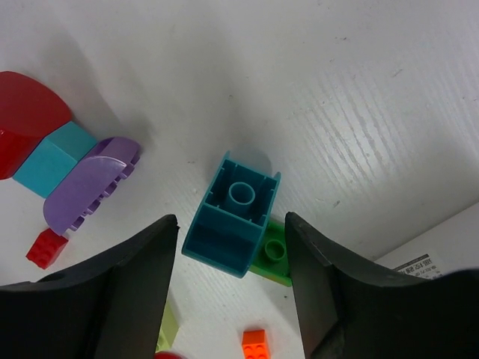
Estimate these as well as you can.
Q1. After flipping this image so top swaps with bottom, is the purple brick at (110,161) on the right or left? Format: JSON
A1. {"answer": "left"}

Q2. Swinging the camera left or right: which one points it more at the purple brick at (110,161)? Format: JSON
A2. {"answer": "left"}

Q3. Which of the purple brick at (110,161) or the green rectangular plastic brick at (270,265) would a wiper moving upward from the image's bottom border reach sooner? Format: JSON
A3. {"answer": "the green rectangular plastic brick"}

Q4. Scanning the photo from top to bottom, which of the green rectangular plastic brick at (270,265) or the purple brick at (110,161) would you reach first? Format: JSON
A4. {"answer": "the purple brick"}

